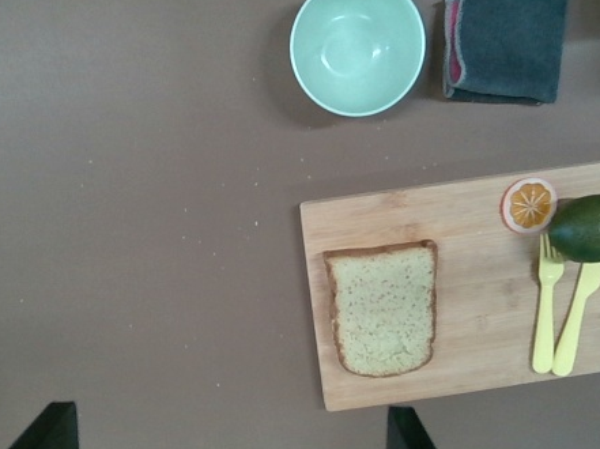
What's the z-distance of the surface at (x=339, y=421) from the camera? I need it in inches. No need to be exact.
24 inches.
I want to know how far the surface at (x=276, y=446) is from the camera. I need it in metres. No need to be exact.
0.61 metres.
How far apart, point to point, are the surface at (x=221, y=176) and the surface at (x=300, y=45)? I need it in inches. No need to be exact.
6 inches.
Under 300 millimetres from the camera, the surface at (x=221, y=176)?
No.
